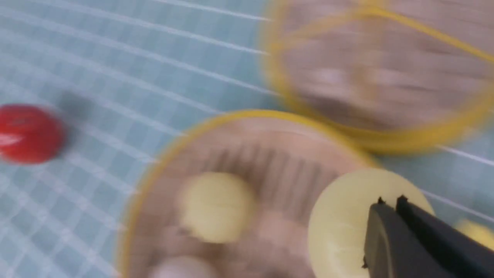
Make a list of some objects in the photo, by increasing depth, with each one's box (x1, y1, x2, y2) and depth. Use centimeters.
small yellow object: [181, 172, 256, 243]; 26.2 cm
round wooden tray: [262, 0, 494, 153]; 27.9 cm
round wooden tray: [117, 111, 377, 278]; 28.7 cm
red round object: [0, 104, 64, 164]; 38.3 cm

